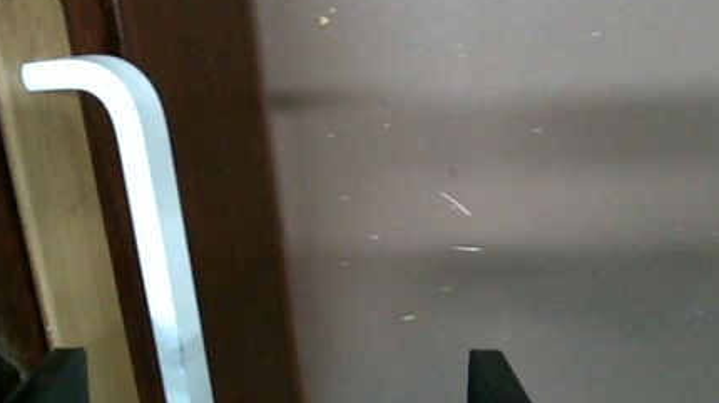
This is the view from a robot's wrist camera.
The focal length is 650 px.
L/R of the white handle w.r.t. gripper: left
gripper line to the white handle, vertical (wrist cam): 7.5 cm up
